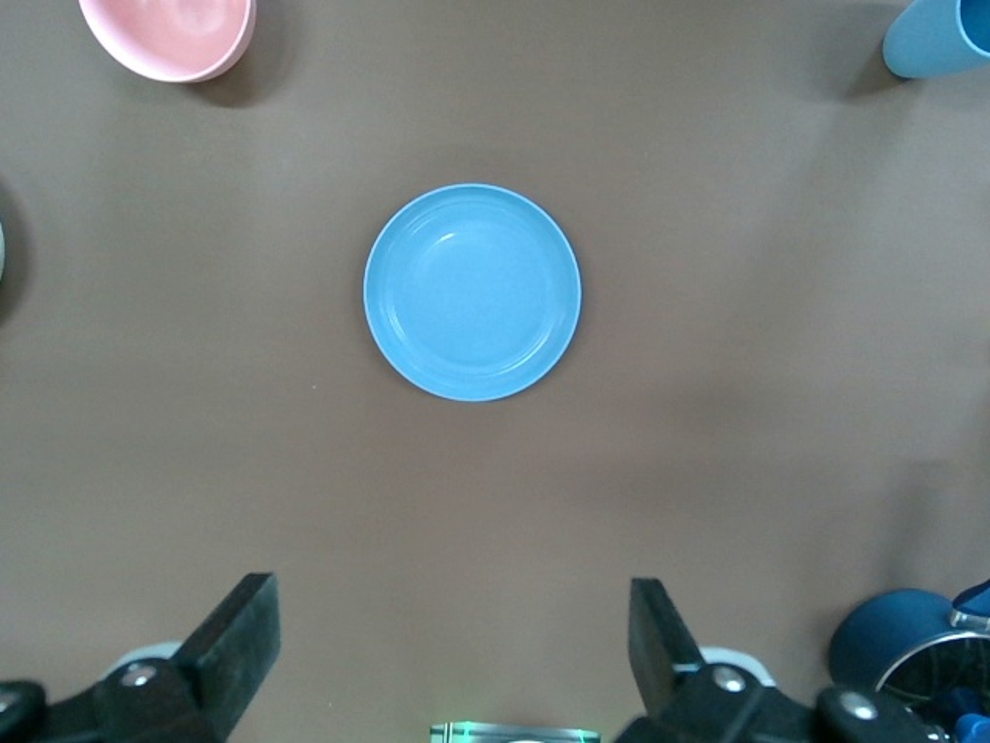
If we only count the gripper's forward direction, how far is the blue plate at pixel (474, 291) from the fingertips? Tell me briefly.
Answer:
16.3 inches more.
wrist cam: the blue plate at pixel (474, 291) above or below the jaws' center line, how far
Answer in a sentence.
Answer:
Jog 3.5 inches up.
